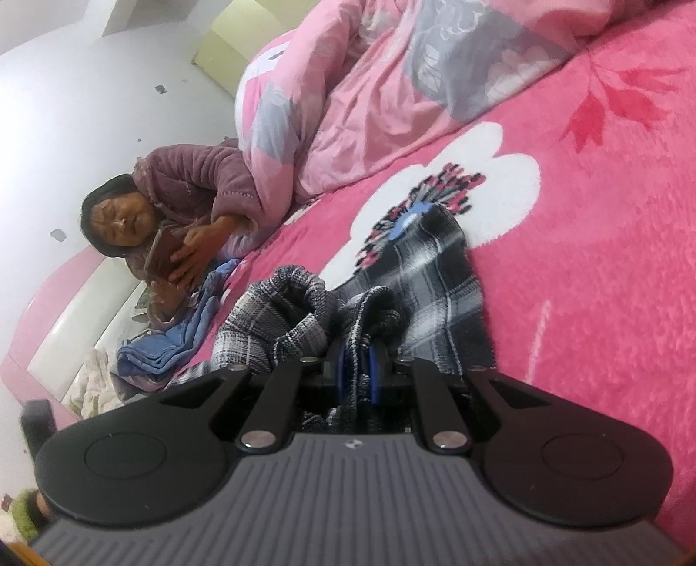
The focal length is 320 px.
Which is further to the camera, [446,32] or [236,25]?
[236,25]

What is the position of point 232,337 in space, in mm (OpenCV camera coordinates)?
(-56, 29, 140)

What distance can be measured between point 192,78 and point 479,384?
8.848 ft

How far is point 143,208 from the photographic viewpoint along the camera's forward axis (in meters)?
0.71

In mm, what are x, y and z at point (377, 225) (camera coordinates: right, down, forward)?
(23, -49, 334)

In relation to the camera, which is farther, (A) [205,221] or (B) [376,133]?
(A) [205,221]

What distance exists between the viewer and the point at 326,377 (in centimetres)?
9.3

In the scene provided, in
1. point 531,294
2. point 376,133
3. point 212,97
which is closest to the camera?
point 531,294

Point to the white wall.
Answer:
[87,109]

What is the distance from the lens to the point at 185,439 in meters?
0.05

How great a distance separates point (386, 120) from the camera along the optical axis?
0.40 meters

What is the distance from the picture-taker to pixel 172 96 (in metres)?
1.75

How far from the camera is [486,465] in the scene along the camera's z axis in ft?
0.16

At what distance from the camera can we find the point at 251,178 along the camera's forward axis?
0.70 m

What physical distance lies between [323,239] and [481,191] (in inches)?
9.73

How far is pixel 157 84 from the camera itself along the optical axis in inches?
65.87

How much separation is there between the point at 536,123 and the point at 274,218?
62.1 centimetres

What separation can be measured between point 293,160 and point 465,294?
58.6 cm
